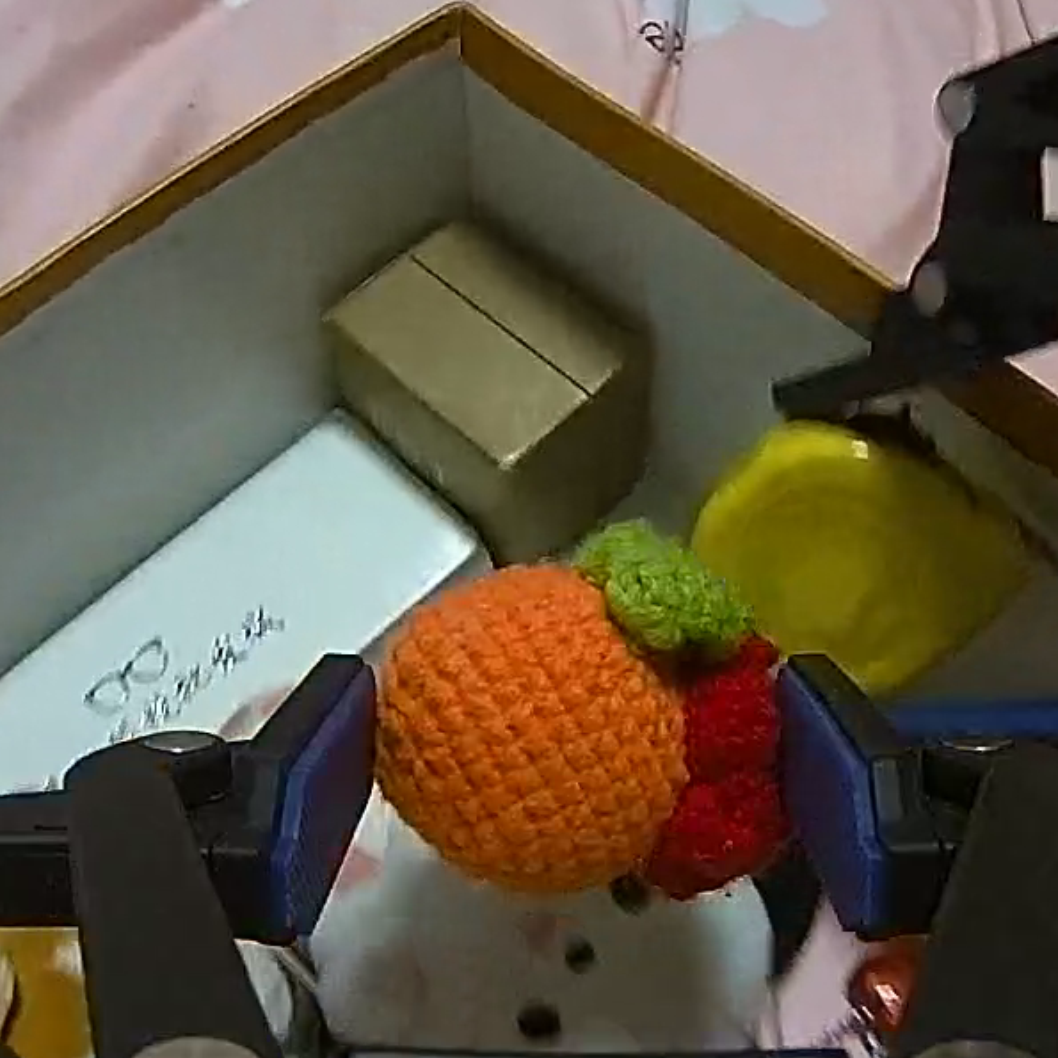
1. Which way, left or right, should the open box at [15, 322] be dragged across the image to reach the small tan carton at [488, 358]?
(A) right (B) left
(A)
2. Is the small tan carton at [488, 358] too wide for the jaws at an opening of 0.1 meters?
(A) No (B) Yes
(A)
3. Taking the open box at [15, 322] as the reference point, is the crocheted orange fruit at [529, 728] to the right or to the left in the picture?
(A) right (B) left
(A)
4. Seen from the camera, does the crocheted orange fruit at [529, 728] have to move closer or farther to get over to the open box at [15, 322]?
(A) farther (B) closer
(A)
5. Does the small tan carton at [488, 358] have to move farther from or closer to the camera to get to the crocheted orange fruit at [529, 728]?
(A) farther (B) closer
(B)
